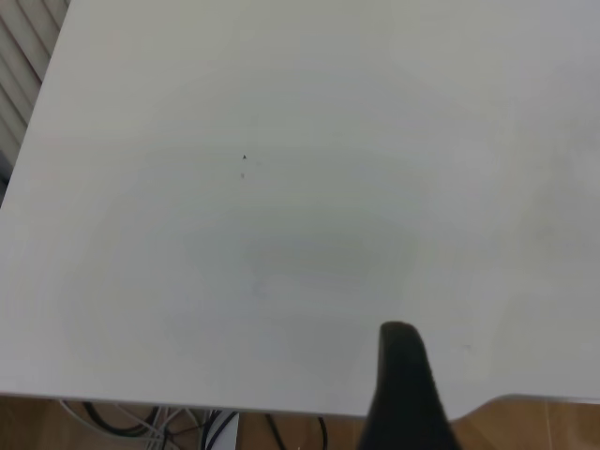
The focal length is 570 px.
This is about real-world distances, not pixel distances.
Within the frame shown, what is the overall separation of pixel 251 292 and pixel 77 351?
15.1cm

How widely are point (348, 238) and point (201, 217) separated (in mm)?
138

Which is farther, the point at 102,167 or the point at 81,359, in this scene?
the point at 102,167

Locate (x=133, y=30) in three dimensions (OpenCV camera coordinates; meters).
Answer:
(-0.191, -0.223, 0.639)

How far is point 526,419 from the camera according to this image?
1264 mm

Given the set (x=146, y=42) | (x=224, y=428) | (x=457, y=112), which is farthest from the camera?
(x=224, y=428)

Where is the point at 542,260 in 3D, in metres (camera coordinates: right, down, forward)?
(0.209, 0.025, 0.512)

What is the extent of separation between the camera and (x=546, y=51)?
0.618 meters

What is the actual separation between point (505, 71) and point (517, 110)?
51 mm

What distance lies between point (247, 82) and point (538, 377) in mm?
396

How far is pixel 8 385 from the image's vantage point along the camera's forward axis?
18.51 inches

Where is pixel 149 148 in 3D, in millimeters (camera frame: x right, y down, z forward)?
(-155, -83, 570)

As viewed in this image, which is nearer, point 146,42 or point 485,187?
point 485,187

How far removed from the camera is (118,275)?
0.512 meters

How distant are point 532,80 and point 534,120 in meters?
0.052

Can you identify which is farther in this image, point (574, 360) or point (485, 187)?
point (485, 187)

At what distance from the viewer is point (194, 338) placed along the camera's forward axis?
48.5cm

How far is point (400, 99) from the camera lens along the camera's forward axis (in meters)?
0.593

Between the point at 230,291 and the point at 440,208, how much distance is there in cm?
20.8

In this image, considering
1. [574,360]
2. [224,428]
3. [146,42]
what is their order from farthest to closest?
[224,428] > [146,42] > [574,360]

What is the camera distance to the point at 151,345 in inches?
19.02

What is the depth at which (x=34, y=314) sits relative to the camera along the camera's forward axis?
0.497m

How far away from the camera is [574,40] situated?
624 mm
